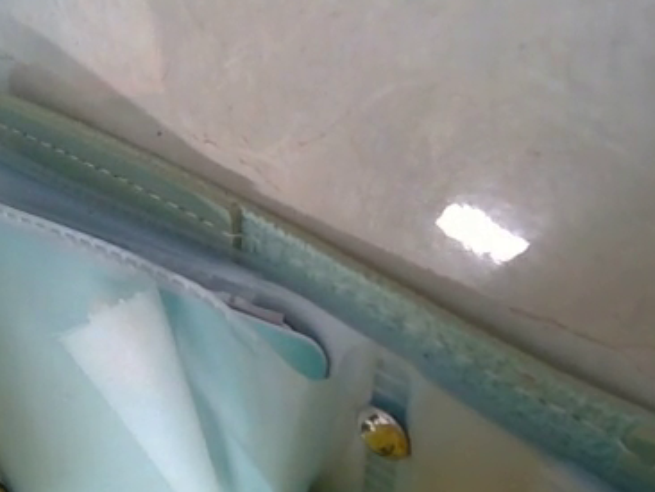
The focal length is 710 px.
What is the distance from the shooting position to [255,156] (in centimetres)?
7.4

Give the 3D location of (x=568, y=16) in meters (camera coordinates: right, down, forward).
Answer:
(0.016, -0.015, 0.049)

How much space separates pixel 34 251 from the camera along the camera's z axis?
0.090 meters

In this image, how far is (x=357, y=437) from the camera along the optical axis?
0.075 m

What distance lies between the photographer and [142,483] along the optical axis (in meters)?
0.101

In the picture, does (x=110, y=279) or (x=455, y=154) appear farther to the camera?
(x=110, y=279)

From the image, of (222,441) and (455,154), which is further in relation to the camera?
(222,441)

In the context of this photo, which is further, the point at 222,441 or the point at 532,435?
the point at 222,441

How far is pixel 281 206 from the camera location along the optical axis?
0.245 feet

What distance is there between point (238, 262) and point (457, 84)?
33 mm

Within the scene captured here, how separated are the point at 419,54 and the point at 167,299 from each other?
0.040m

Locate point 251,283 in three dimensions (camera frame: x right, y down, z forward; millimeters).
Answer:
(-8, 4, 75)

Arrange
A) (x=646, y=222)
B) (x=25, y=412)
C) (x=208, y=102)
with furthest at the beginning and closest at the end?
(x=25, y=412) → (x=208, y=102) → (x=646, y=222)

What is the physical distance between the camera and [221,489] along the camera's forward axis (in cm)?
9.0

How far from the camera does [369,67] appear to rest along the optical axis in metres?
0.061

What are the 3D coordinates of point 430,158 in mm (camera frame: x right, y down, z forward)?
(9, -7, 61)

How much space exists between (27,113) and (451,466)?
71mm

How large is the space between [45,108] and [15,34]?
0.035 feet

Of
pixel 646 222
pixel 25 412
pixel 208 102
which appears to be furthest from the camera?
pixel 25 412

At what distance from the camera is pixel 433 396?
67mm

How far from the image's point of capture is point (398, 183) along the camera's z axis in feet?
0.210

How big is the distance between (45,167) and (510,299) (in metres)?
0.066
